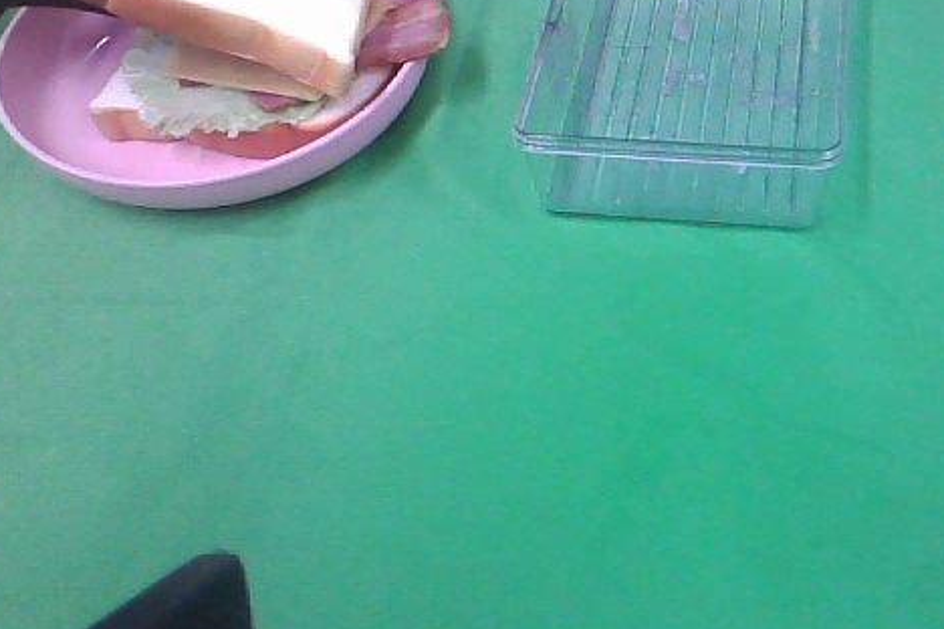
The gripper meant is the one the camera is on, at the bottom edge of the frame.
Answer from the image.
For alignment with the sandwich, would you move the gripper left or right?
A. left B. right
=> A. left
